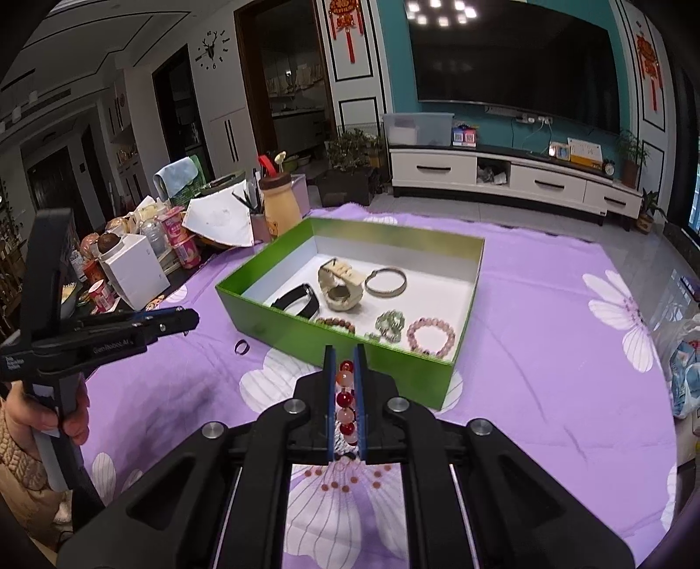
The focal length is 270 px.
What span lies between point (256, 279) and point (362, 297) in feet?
0.485

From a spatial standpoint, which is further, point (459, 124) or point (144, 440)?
point (459, 124)

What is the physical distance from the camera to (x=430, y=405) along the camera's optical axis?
21.8cm

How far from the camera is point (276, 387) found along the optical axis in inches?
10.34

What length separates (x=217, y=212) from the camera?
534mm

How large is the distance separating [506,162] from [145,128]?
4.035 m

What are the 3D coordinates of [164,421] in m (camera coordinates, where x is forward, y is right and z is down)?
(0.228, -0.208, 0.157)

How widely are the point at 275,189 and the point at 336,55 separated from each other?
78.98 inches

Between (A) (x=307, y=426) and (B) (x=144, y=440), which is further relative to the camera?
(B) (x=144, y=440)

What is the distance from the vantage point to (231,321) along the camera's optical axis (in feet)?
1.171

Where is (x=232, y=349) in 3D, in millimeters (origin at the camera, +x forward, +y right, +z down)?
(313, -144, 82)

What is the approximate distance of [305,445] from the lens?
6.7 centimetres

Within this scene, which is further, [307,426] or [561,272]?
[561,272]

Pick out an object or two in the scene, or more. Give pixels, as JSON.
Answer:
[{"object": "cream watch", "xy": [344, 285]}, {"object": "small dark ring", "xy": [242, 347]}, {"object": "red-and-pink bead bracelet", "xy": [346, 394]}]

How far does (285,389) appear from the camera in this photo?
0.853 ft

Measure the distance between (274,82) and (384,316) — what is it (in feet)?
14.835

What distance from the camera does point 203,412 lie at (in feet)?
0.784

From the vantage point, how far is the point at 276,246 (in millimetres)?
381
